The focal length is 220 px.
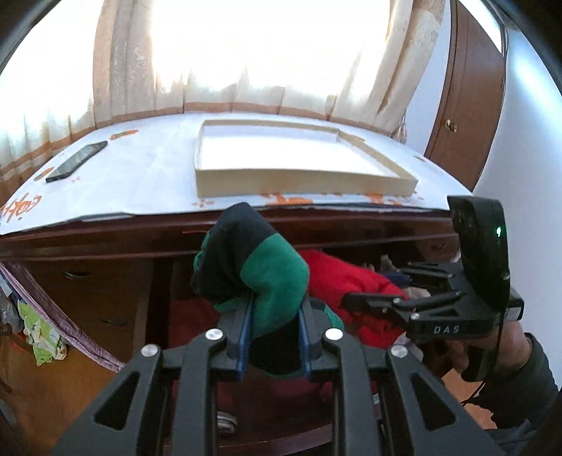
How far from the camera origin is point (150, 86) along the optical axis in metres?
0.442

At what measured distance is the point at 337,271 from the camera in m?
0.198

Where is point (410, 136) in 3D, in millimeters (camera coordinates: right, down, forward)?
(647, -493, 788)

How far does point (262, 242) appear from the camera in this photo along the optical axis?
100mm

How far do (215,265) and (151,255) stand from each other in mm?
123

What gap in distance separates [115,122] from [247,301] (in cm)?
76.3

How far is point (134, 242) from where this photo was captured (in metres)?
0.172

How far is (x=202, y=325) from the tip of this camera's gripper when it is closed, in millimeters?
125

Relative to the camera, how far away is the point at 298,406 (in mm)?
166

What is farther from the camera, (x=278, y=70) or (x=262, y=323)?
(x=278, y=70)

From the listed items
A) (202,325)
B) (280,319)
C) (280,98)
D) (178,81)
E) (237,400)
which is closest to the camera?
(280,319)

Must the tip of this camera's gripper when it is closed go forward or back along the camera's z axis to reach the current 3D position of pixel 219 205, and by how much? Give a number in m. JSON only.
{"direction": "forward", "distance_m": 0.055}

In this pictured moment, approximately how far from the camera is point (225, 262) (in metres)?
0.103

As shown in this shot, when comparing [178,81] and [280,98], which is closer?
[178,81]

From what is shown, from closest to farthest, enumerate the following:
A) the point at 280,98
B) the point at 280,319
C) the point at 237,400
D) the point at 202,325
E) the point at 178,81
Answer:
the point at 280,319 < the point at 237,400 < the point at 202,325 < the point at 178,81 < the point at 280,98

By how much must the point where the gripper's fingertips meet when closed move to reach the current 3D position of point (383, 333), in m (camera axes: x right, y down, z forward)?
(0.100, 0.052, 0.036)

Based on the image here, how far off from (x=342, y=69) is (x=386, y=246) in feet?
2.024

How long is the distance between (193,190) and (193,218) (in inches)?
1.61

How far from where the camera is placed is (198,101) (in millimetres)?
536

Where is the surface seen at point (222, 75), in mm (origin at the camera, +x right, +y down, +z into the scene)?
(-157, -491, 493)

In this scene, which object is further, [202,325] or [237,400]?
[202,325]

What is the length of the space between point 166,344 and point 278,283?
0.169 m

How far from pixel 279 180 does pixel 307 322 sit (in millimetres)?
153

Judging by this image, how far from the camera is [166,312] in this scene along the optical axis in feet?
0.687

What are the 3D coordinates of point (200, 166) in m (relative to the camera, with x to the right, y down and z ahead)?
(-0.092, -0.090, 0.245)

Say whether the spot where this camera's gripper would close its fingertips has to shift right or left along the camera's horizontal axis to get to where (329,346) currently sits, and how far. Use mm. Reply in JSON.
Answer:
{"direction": "right", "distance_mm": 21}

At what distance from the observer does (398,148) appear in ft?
1.893
